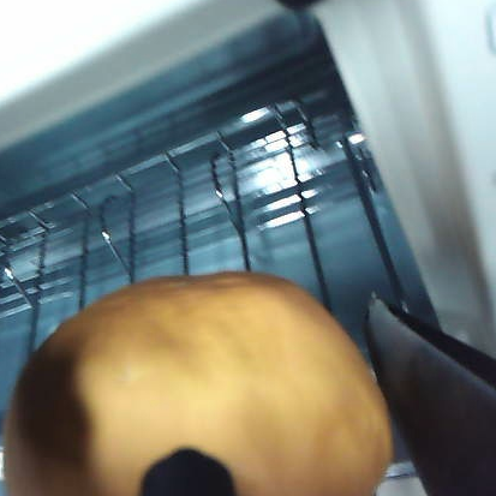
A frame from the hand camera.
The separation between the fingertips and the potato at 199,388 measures 0.039 m.
